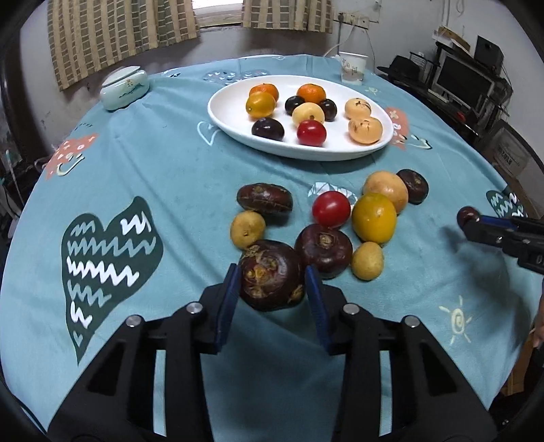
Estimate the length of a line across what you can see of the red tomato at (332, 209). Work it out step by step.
Actual size: about 3.2 cm
Edges: (311, 209), (351, 209)
Size in pixels = 351 - 311 = 40 px
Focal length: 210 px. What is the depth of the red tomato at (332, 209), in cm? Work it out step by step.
Distance = focal length * actual size / size in pixels = 210 * 3.2 / 40 = 16.8 cm
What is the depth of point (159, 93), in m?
0.371
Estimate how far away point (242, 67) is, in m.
0.454
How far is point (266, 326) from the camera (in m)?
0.122
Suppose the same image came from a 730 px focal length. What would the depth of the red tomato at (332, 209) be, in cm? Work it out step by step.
Distance = focal length * actual size / size in pixels = 730 * 3.2 / 40 = 58.4 cm
